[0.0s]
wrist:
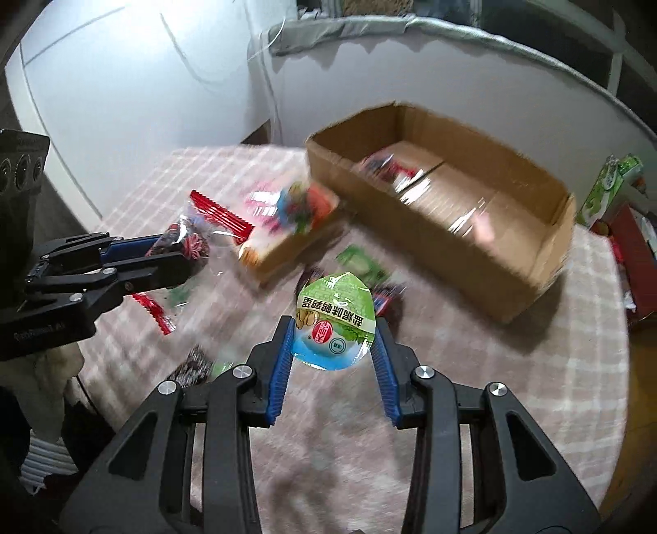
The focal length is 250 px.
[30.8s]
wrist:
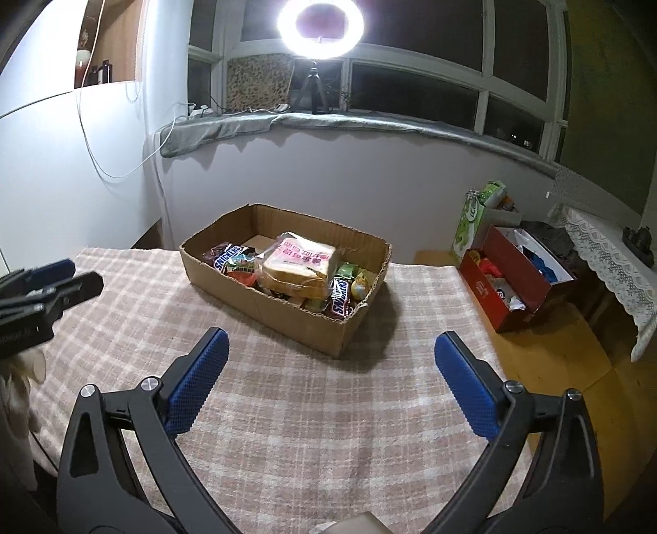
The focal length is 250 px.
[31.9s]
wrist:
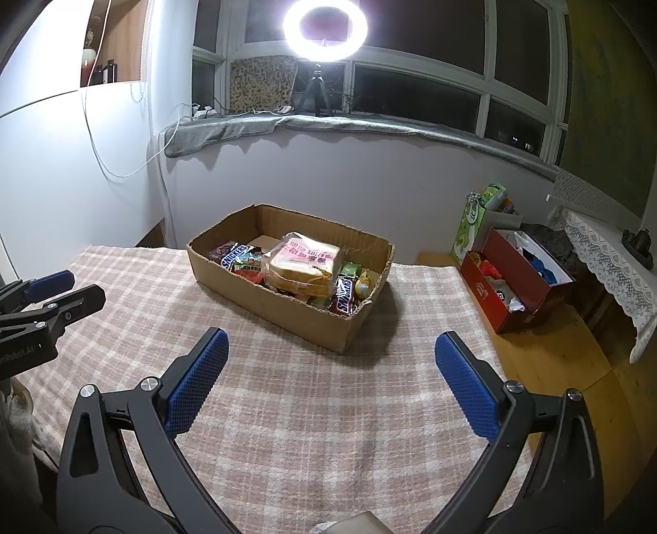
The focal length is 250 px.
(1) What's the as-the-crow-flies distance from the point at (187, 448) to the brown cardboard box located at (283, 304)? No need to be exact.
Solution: 0.18 m.
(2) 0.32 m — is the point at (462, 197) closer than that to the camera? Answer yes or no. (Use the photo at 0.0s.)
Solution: Yes.
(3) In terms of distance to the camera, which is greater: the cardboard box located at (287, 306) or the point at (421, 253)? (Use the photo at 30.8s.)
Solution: The point at (421, 253).
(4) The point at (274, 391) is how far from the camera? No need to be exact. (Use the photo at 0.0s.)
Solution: 0.07 m.
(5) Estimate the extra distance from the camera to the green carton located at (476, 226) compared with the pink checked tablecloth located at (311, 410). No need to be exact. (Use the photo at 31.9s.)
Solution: 0.53 m.
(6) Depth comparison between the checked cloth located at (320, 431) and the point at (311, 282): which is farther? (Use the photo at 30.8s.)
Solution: The point at (311, 282).
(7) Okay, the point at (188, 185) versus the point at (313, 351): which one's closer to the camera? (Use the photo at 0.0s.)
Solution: The point at (313, 351).
